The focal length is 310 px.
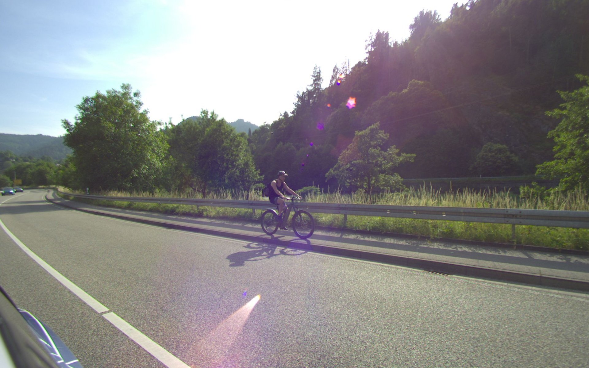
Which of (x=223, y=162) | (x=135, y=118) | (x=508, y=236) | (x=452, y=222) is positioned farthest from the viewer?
(x=223, y=162)

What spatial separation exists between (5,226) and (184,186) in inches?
1249

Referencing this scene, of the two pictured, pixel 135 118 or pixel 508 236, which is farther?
pixel 135 118

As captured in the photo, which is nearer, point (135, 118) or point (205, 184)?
point (135, 118)

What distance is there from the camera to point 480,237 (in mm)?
6579

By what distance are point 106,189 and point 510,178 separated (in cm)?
6901

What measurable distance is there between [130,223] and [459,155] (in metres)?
79.2

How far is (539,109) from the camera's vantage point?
74.2m

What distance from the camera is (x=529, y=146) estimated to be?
6917cm

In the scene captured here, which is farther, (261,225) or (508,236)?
(261,225)

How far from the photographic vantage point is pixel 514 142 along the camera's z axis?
7077cm

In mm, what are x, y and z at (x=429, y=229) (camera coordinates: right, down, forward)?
(3390, 1090, 7426)

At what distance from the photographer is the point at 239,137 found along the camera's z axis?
42.1 m

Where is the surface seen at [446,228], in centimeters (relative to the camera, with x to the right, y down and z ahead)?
(363, 102, 709)

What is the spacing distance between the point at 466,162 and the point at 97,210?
8019cm

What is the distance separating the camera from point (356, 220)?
28.9 ft

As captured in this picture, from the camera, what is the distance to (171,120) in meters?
45.1

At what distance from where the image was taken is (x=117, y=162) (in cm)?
3040

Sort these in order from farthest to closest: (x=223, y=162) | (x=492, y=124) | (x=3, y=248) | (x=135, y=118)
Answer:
(x=492, y=124) > (x=223, y=162) > (x=135, y=118) > (x=3, y=248)

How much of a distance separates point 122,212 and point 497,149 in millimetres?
76694

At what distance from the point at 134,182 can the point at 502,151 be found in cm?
7367

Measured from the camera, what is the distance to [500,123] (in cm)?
7375

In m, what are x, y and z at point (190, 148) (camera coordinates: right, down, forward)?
(-15.91, -5.37, 48.97)
